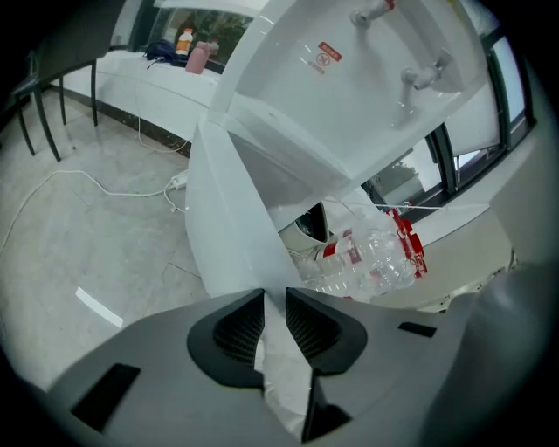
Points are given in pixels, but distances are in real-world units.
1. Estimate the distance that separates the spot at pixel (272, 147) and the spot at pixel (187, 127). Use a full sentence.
Measured in 3D, the distance from the spot at pixel (272, 147) to the spot at pixel (187, 127) is 55.2 centimeters.
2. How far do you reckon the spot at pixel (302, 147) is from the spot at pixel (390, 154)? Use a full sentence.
The straight-line distance between the spot at pixel (302, 147) and the spot at pixel (390, 154) is 15.2 centimeters.
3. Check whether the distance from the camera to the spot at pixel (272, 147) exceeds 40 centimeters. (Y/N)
N
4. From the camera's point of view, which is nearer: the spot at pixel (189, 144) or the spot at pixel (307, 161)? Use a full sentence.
For the spot at pixel (189, 144) versus the spot at pixel (307, 161), closer to the camera is the spot at pixel (307, 161).
